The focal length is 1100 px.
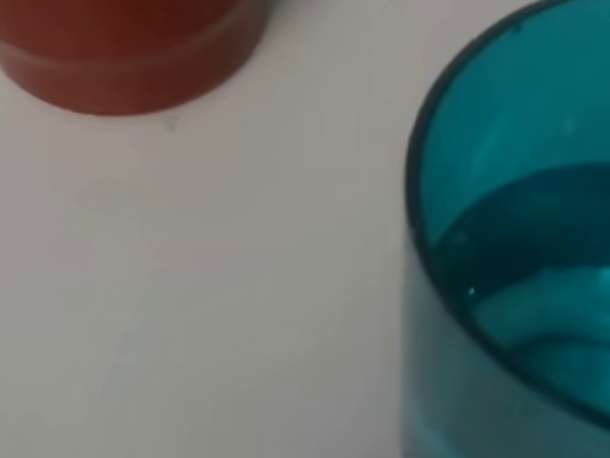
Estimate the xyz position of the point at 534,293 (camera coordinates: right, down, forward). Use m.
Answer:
(0.045, 0.013, 0.216)

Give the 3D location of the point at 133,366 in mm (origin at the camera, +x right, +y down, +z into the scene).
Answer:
(-35, 28, 227)

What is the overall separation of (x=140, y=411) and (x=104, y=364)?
0.014m

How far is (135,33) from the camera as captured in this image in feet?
0.791

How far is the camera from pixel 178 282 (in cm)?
23.8

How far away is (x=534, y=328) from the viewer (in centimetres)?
21.8

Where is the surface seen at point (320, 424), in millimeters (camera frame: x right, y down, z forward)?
(3, 39, 220)

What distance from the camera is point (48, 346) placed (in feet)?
0.755

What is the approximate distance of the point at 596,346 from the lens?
217 millimetres

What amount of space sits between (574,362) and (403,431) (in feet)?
0.120

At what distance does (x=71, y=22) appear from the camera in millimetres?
237

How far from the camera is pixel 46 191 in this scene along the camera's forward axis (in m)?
0.252

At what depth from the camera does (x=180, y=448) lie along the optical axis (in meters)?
0.217

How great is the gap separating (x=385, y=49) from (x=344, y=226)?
5.3cm

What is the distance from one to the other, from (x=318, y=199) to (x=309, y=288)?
2.3 centimetres

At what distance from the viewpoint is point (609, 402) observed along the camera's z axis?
0.697 ft
